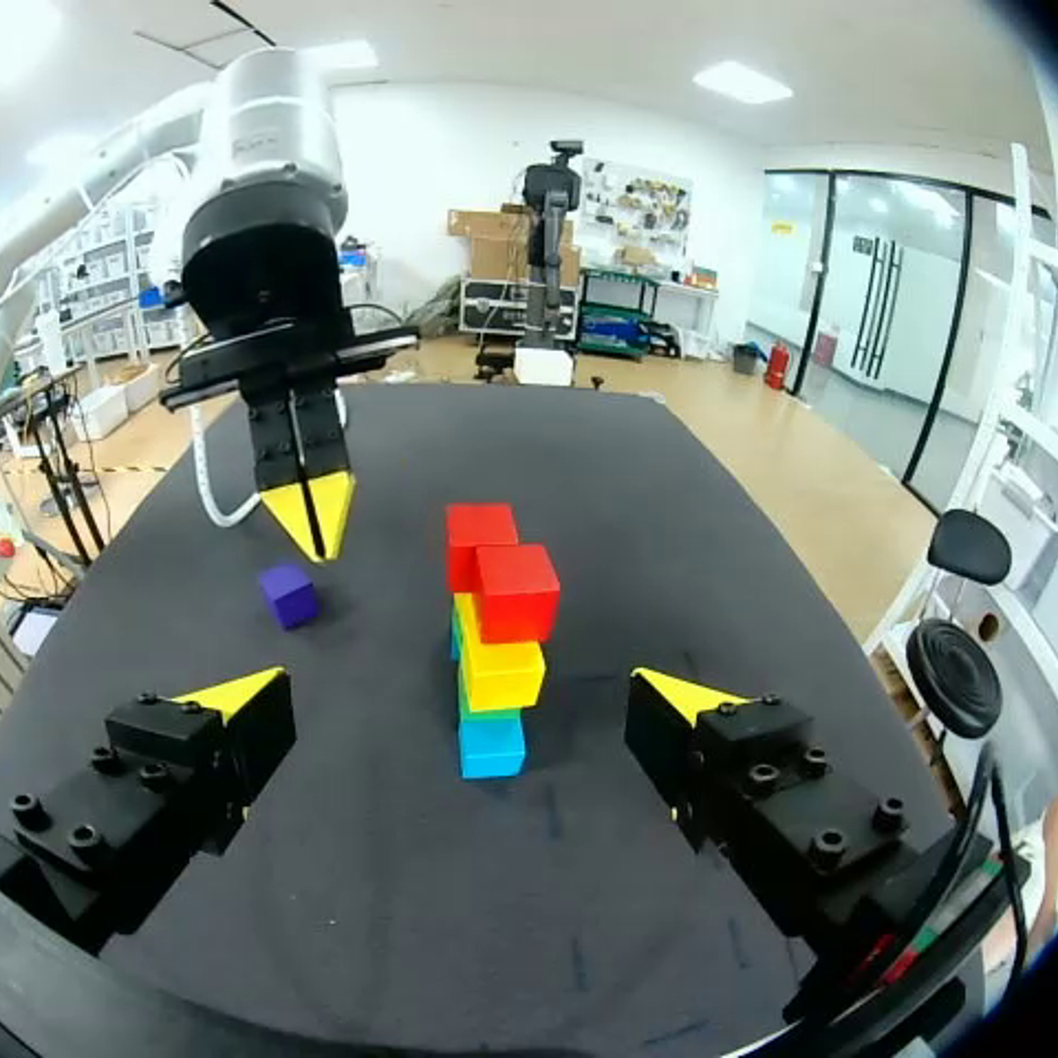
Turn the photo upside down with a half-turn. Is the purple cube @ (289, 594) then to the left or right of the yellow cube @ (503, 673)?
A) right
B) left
A
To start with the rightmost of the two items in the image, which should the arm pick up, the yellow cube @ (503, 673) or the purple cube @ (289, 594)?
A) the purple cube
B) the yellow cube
B
